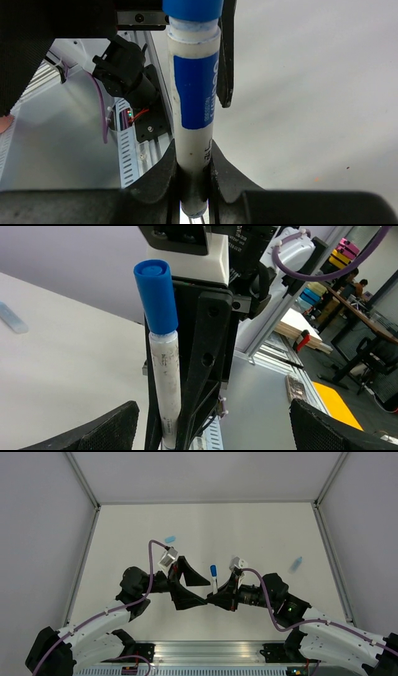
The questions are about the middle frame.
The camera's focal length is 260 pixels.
Of the white pen @ (165, 378) and the dark blue cap @ (156, 296), the fingertips are closer to the white pen.
